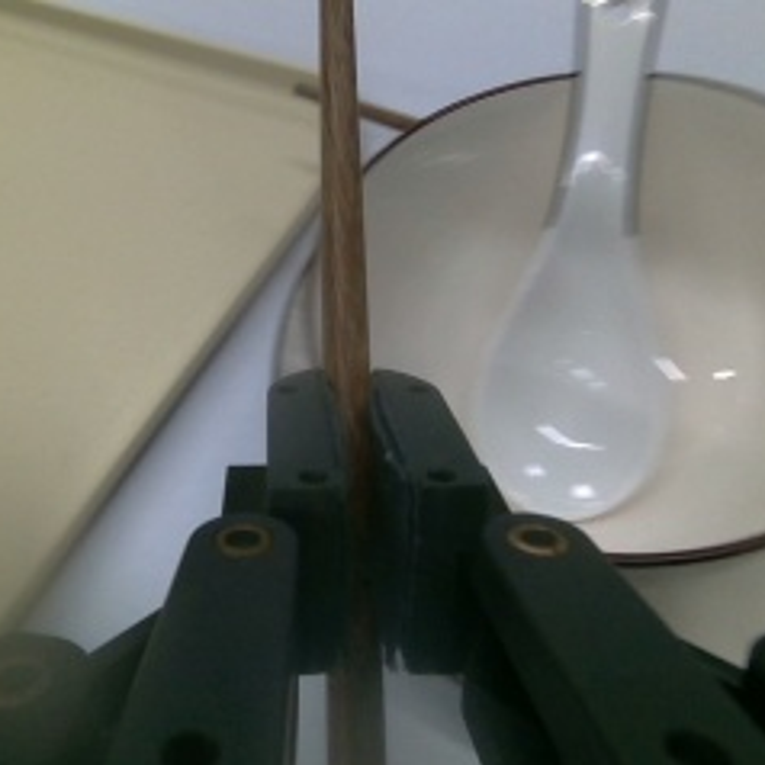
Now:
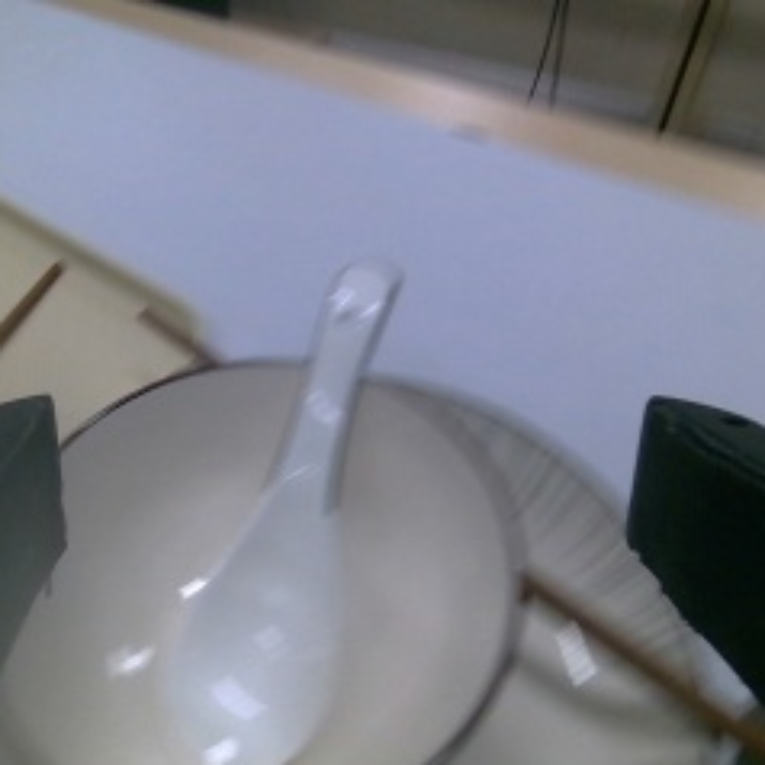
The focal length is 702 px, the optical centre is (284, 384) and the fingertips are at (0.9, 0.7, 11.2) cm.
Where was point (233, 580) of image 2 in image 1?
[530, 324]
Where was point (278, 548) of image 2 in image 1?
[575, 284]
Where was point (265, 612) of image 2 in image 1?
[573, 352]
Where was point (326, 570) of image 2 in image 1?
[633, 296]
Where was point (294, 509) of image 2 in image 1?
[588, 237]
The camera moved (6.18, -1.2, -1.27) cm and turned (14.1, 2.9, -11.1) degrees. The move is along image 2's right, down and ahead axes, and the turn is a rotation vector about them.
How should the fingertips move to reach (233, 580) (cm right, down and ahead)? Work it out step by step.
Match in image 1: (530, 324)
Lens distortion: small
Corrected for the turn = (530, 324) rotated by (-14.1, -2.9, 11.1) degrees = (485, 542)
Disparity in x = 485 - 233 = 252 px
Pixels from centre = 485 - 284 = 201 px
Depth = (focal length · move right - pixels from centre · move ahead) / disparity = (702 · 6.18 - 201 · (-1.27)) / 252 = (4338.36 - (-255.27)) / 252 = 4593.63 / 252 = 18.2 cm
Right of the camera = (x - centre x) · depth / focal length = (233 - 284) · 18.2 / 702 = -1.3 cm
Down from the camera = (y - centre y) · depth / focal length = (580 - 384) · 18.2 / 702 = 5.1 cm
From the fingertips = (right, down, depth) - fingertips = (-1.3, 5.1, 18.2) - (0.9, 0.7, 11.2) = (-2.2, 4.4, 7.0) cm
Between the fingers? no
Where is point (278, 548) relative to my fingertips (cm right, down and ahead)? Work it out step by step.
Match in image 1: (575, 284)
Lens distortion: small
Corrected for the turn = (575, 284) rotated by (-14.1, -2.9, 11.1) degrees = (532, 511)
Disparity in x = 532 - 278 = 254 px
Pixels from centre = 532 - 284 = 248 px
Depth = (focal length · move right - pixels from centre · move ahead) / disparity = (702 · 6.18 - 248 · (-1.27)) / 254 = (4338.36 - (-314.96)) / 254 = 4653.32 / 254 = 18.3 cm
Right of the camera = (x - centre x) · depth / focal length = (278 - 284) · 18.3 / 702 = -0.2 cm
Down from the camera = (y - centre y) · depth / focal length = (548 - 384) · 18.3 / 702 = 4.3 cm
From the fingertips = (right, down, depth) - fingertips = (-0.2, 4.3, 18.3) - (0.9, 0.7, 11.2) = (-1.1, 3.6, 7.1) cm
Between the fingers? no
